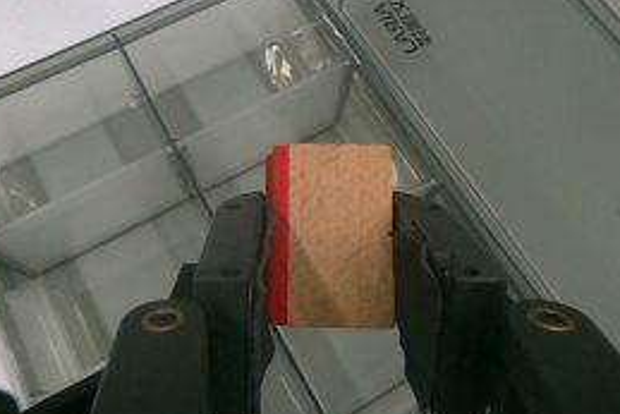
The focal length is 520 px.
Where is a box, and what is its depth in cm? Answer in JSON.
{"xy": [458, 41], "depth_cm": 21.3}
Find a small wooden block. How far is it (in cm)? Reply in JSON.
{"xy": [329, 180], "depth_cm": 8.4}
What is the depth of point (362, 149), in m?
0.084
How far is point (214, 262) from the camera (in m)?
0.074
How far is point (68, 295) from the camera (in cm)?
18.2
